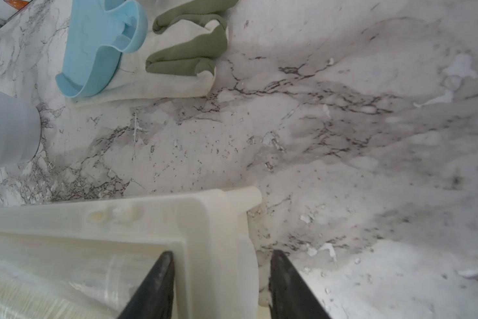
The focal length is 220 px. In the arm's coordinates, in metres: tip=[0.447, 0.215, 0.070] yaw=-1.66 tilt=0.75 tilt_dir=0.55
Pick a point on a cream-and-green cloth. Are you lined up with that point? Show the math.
Cream-and-green cloth: at (191, 32)
Spot straight below the gripper: (218, 265)
Gap right in the picture ≈ -0.054 m
Gap up in the picture ≈ 0.144 m
Picture right, in the arm's axes = (cos(yaw), sin(yaw)) = (cos(-1.66), sin(-1.66)) = (-0.089, -0.996)
Picture up, in the arm's axes = (-sin(yaw), cos(yaw)) = (0.996, -0.089)
Move = gap right * picture right + gap up * picture up = -0.054 * (-0.089, -0.996) + 0.144 * (0.996, -0.089) = (0.148, 0.041) m
New position = tip + move = (0.447, 0.215) + (0.148, 0.041) = (0.595, 0.256) m
Length of the move = sqrt(0.148^2 + 0.041^2) = 0.154 m
Lined up (within 0.02 m)? 0.154 >= 0.02, so no
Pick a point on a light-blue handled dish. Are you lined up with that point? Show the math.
Light-blue handled dish: at (96, 32)
Spot straight below the gripper: (218, 265)
Gap right in the picture ≈ -0.200 m
Gap up in the picture ≈ 0.190 m
Picture right, in the arm's axes = (cos(yaw), sin(yaw)) = (cos(-1.66), sin(-1.66)) = (-0.089, -0.996)
Picture up, in the arm's axes = (-sin(yaw), cos(yaw)) = (0.996, -0.089)
Move = gap right * picture right + gap up * picture up = -0.200 * (-0.089, -0.996) + 0.190 * (0.996, -0.089) = (0.207, 0.182) m
New position = tip + move = (0.447, 0.215) + (0.207, 0.182) = (0.654, 0.397) m
Length of the move = sqrt(0.207^2 + 0.182^2) = 0.276 m
Lined up (within 0.02 m)? 0.276 >= 0.02, so no
